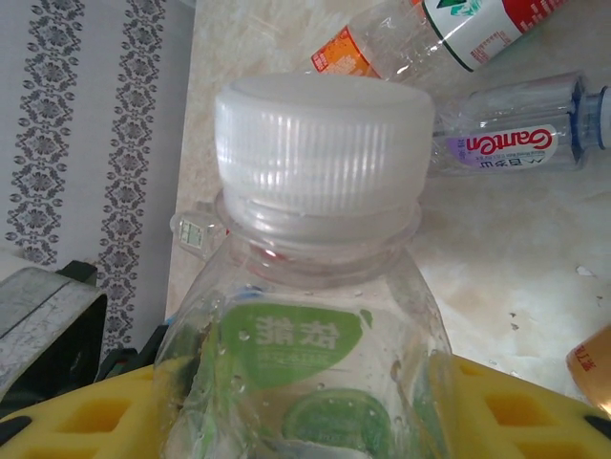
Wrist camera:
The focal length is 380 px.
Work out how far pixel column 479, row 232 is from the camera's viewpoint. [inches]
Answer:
The depth is 10.9 inches.
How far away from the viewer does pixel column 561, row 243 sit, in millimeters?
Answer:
About 237 millimeters.
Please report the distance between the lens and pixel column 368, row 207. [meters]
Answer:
Roughly 0.082 meters from the viewpoint.
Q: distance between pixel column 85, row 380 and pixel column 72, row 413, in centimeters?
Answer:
Around 9.7 centimeters.
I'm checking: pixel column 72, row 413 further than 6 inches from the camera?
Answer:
nope
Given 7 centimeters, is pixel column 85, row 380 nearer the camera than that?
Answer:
nope
